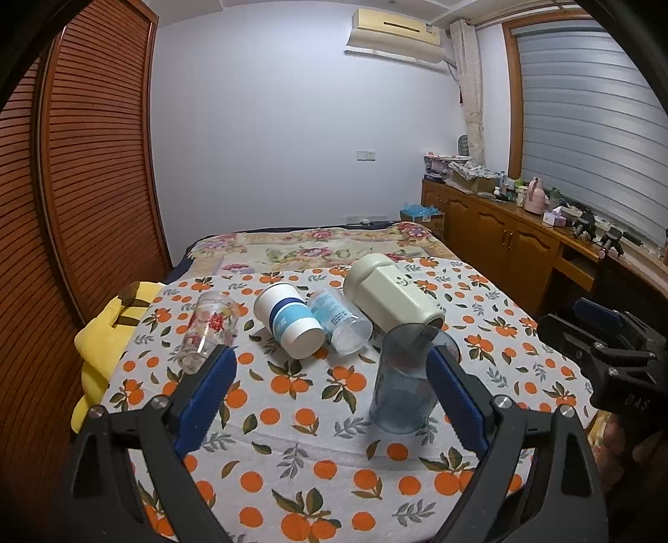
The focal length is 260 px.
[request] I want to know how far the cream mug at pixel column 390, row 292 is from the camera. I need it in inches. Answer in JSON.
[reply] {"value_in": 12.5}
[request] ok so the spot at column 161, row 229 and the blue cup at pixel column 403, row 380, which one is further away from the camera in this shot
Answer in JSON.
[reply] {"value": "spot at column 161, row 229"}
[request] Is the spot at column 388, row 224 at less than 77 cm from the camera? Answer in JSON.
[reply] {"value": false}
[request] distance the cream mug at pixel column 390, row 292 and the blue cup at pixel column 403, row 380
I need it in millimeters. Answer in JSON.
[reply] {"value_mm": 156}
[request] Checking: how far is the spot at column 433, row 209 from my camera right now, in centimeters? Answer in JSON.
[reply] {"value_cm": 203.8}
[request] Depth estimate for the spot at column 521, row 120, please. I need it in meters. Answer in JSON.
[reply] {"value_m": 1.318}
